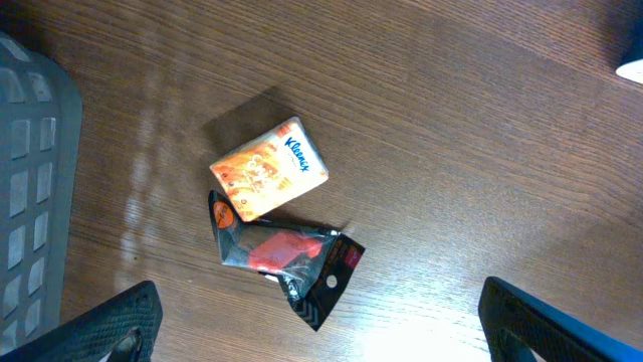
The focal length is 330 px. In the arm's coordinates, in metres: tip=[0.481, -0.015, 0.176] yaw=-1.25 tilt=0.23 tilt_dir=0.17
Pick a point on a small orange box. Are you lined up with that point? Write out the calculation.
Small orange box: at (273, 169)
Spot straight below the gripper: (313, 178)
Offset right in the picture: about -0.030 m
Offset up in the picture: about 0.008 m
Picture right, in the arm's axes = (cos(yaw), sin(yaw)) = (cos(-1.25), sin(-1.25)) = (0.315, -0.949)
Picture up, in the arm's axes = (-sin(yaw), cos(yaw)) = (0.949, 0.315)
Move = offset right * picture right + offset up * picture up = -0.030 * (0.315, -0.949) + 0.008 * (0.949, 0.315) = (-0.002, 0.031) m
New position = tip + move = (0.481, -0.015) + (-0.002, 0.031) = (0.479, 0.016) m
Distance to move = sqrt((-0.002)^2 + 0.031^2) = 0.031 m
Lined up (within 0.02 m)? 0.031 >= 0.02, so no
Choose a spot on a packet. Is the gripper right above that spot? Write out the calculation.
Packet: at (308, 255)
Spot straight below the gripper: (313, 178)
Offset right in the picture: about -0.004 m
Offset up in the picture: about -0.066 m
Picture right, in the arm's axes = (cos(yaw), sin(yaw)) = (cos(-1.25), sin(-1.25)) = (0.315, -0.949)
Picture up, in the arm's axes = (-sin(yaw), cos(yaw)) = (0.949, 0.315)
Move = offset right * picture right + offset up * picture up = -0.004 * (0.315, -0.949) + (-0.066) * (0.949, 0.315) = (-0.064, -0.017) m
New position = tip + move = (0.481, -0.015) + (-0.064, -0.017) = (0.417, -0.032) m
Distance to move = sqrt((-0.064)^2 + (-0.017)^2) = 0.066 m
Lined up (within 0.02 m)? 0.066 >= 0.02, so no
